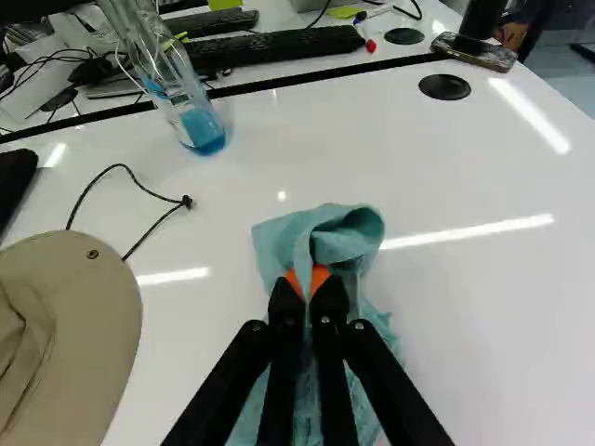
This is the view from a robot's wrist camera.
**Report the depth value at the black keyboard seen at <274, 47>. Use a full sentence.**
The black keyboard seen at <274, 47> has a depth from the camera of 47.8 centimeters.

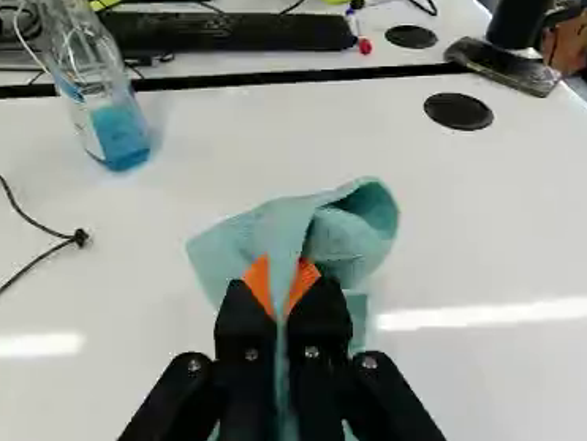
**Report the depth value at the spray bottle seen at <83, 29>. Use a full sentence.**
The spray bottle seen at <83, 29> has a depth from the camera of 33.0 centimeters.

